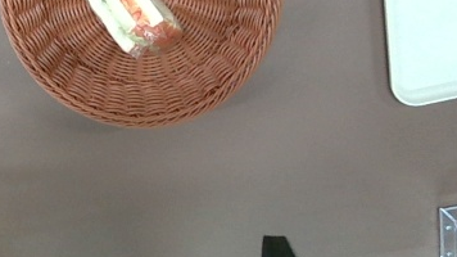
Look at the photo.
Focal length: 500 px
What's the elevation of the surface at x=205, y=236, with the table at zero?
0 mm
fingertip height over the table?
433 mm
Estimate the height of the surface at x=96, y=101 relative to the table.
44 mm
